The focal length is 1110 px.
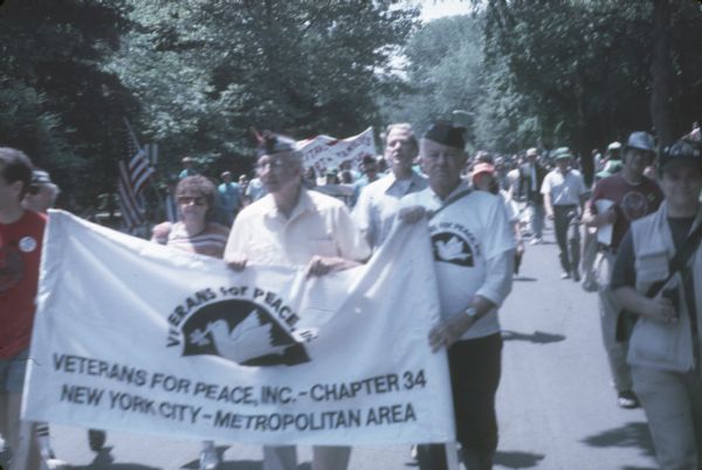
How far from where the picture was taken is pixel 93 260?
5.16 m

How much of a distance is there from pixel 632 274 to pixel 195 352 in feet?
6.44

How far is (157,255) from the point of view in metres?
5.14

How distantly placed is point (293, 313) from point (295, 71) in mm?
28192

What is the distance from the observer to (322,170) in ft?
66.4

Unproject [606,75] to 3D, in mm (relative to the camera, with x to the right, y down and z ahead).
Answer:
(6103, -3812, 26484)

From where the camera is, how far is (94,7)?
21.6 meters

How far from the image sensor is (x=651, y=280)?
15.6 ft

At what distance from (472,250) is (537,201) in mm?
16392

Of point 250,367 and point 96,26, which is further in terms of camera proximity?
point 96,26

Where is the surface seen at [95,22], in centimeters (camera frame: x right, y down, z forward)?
(-501, -416, 2175)

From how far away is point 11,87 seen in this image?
1994cm

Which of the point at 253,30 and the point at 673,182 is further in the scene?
the point at 253,30

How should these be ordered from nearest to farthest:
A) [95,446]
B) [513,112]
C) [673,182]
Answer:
[673,182]
[95,446]
[513,112]

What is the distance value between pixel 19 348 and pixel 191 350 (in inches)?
37.1

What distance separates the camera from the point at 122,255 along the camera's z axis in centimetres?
517

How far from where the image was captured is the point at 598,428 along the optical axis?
7172 millimetres

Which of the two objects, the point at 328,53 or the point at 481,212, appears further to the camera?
the point at 328,53

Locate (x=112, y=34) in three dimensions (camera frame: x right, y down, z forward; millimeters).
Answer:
(-4798, -4044, 22359)

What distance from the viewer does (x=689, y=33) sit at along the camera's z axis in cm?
2370

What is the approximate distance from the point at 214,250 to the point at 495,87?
140ft

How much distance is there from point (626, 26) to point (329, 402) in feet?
59.6

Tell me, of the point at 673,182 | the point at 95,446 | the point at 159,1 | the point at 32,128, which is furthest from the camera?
the point at 159,1
